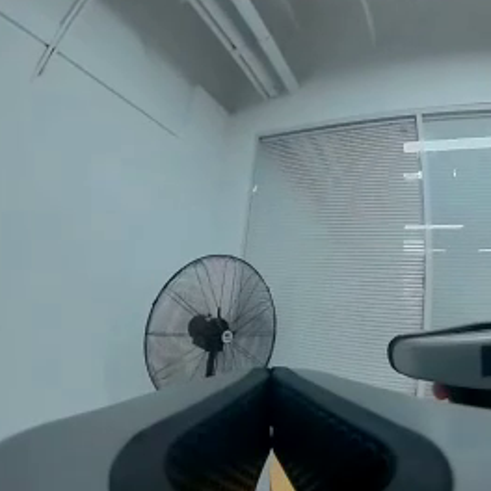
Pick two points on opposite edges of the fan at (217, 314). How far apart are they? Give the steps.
True size ~ 64.8 cm
Edge pixels: (146, 330), (272, 303)
Size in the image = sqrt((272 - 146)**2 + (330 - 303)**2) = 129 px
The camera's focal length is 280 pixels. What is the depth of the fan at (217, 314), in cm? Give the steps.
Depth = focal length * true size / size in the image = 280 * 64.8 / 129 = 140.7 cm
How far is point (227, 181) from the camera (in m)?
2.117
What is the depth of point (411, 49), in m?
1.741
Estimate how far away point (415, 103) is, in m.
1.640
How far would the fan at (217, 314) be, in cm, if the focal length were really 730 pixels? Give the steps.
Depth = focal length * true size / size in the image = 730 * 64.8 / 129 = 366.7 cm
